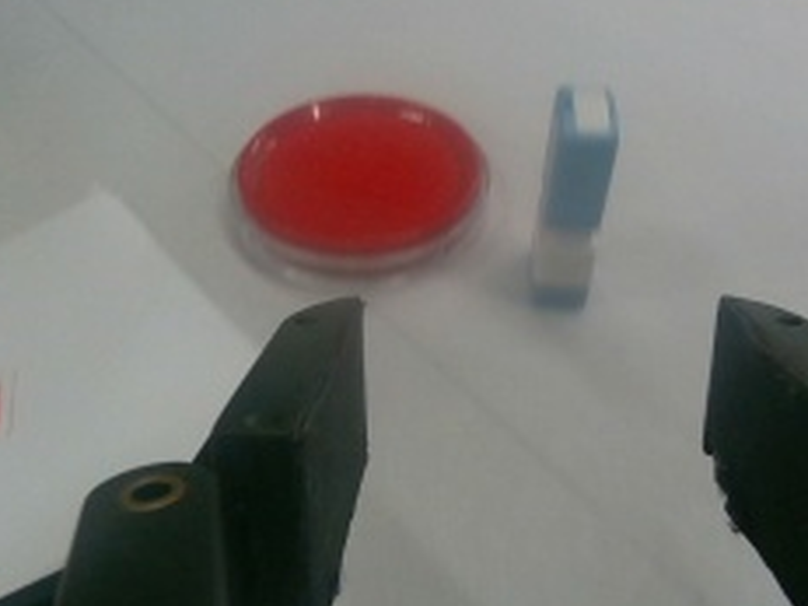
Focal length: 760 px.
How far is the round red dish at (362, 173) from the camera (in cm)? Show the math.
Actual span ≈ 7.5 cm
Edge pixels: (236, 182), (484, 182)
Span in pixels = 484 - 236 = 248 px
Distance = focal length * actual span / span in pixels = 760 * 7.5 / 248 = 23.0 cm
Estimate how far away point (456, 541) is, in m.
0.17
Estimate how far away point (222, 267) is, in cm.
22.6
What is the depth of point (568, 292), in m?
0.22
